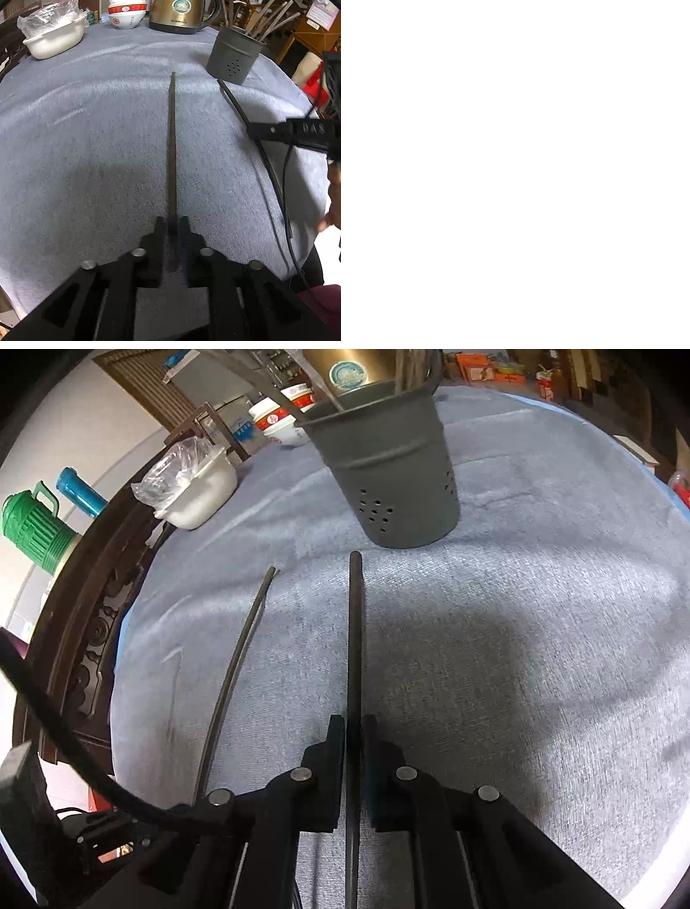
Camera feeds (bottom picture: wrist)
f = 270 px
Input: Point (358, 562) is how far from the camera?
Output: 6.7 in.
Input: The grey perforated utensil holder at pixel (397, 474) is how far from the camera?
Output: 4.4 in.
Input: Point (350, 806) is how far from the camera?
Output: 4.4 in.
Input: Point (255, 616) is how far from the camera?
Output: 7.8 in.
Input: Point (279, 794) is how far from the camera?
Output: 2.7 in.
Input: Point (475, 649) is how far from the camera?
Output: 4.7 in.
